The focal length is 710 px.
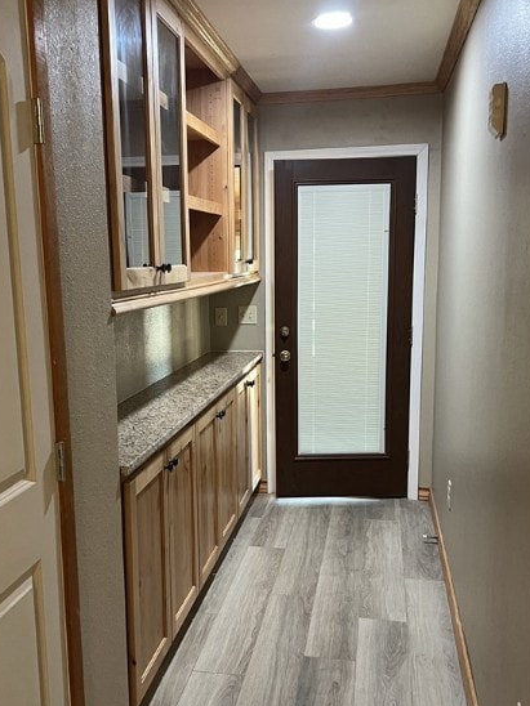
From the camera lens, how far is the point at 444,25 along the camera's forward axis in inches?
124

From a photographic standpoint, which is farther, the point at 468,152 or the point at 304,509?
the point at 304,509

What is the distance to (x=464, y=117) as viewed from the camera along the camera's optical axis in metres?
3.12

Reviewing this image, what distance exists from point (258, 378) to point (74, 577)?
2830 mm

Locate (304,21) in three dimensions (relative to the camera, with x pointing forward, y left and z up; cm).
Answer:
(301, -16, 136)

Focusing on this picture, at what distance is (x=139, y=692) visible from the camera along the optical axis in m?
2.29

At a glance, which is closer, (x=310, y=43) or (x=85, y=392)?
(x=85, y=392)

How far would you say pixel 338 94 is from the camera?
4.32 meters

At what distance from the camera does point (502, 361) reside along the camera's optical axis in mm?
2038

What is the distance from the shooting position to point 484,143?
2523 mm

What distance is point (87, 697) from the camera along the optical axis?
6.11 ft

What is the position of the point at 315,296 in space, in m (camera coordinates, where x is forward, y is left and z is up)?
(4.52, -0.31, 0.35)

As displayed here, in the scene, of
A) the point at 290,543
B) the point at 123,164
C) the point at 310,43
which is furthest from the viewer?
the point at 290,543

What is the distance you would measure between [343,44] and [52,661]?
2.90m

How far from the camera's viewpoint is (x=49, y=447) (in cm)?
163

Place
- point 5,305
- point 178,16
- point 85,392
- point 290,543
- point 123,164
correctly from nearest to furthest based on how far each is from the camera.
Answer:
point 5,305, point 85,392, point 123,164, point 178,16, point 290,543

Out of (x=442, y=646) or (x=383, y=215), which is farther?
(x=383, y=215)

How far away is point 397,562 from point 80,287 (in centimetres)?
252

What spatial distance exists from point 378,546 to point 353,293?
5.09 ft

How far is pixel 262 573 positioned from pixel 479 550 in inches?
55.7

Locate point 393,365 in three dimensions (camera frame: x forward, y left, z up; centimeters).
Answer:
(450, -80, -8)

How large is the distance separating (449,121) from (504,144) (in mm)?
1865

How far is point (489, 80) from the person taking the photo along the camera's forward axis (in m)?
2.43
